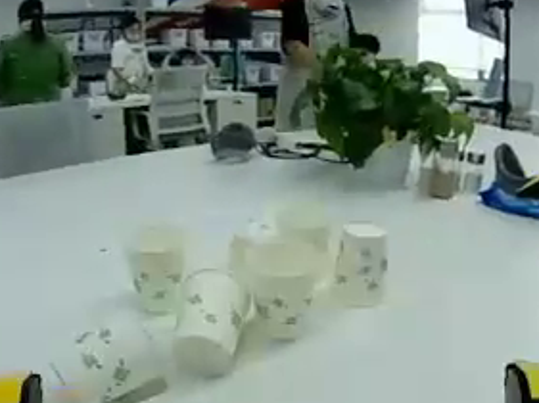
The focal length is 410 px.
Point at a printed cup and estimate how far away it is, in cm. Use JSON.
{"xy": [363, 263], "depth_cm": 43.8}
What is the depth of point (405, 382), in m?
0.322
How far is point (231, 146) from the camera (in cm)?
106.9
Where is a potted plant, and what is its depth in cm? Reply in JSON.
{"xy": [374, 104], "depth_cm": 76.1}
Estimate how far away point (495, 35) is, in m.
1.993
